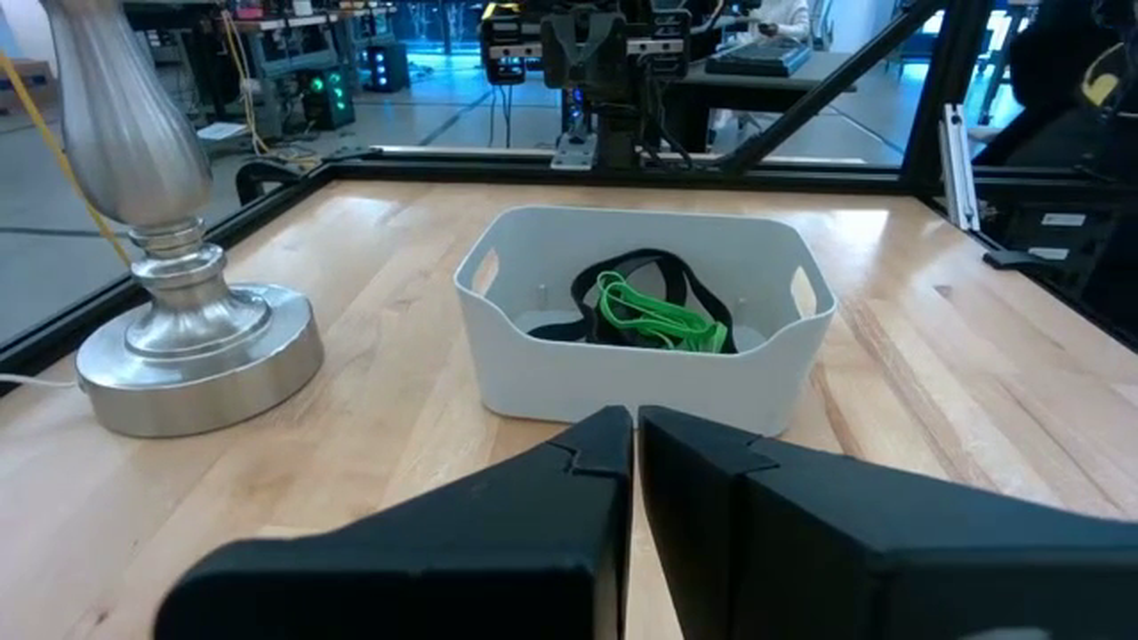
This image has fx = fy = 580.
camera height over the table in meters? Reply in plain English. The camera is 0.217 m above the table.
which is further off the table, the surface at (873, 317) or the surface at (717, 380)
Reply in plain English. Of the surface at (873, 317) and the surface at (717, 380), the surface at (717, 380) is higher.
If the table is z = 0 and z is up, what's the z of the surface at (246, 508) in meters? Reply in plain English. Relative to the table, the height of the surface at (246, 508) is 0.000 m.
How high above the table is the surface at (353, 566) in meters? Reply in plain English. The surface at (353, 566) is 0.185 m above the table.
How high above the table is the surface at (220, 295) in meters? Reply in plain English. Measured up from the table, the surface at (220, 295) is at 0.057 m.
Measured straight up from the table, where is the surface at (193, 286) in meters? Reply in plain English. Measured up from the table, the surface at (193, 286) is at 0.068 m.
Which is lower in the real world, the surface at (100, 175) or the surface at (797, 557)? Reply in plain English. Of the surface at (100, 175) and the surface at (797, 557), the surface at (100, 175) is lower.
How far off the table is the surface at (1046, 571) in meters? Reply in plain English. Measured up from the table, the surface at (1046, 571) is at 0.183 m.
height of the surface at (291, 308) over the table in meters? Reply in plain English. The surface at (291, 308) is 0.035 m above the table.
